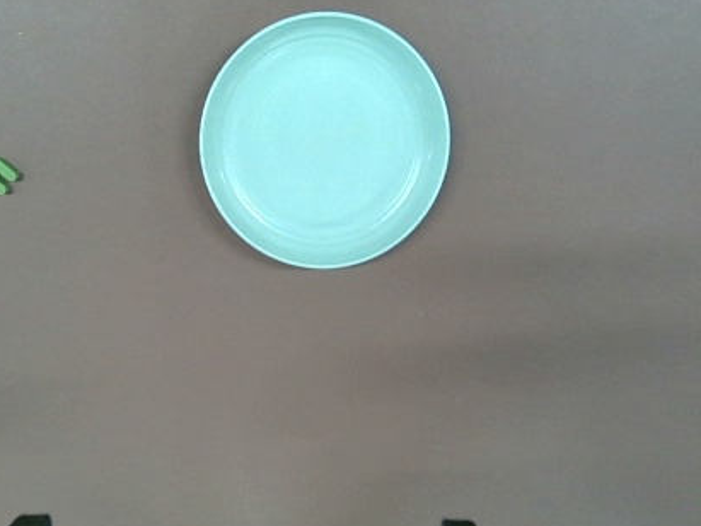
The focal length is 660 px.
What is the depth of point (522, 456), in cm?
63.4
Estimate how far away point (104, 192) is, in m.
0.548
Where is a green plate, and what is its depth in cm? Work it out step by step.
Position in the image: (324, 139)
Opposite edges: (324, 12), (324, 268)
Size in the image = 268 - 12 = 256 px
Real size: about 19.9 cm
Distance from the camera = focal length * real size / size in the image = 660 * 19.9 / 256 = 51.3 cm
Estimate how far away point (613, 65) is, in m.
0.536
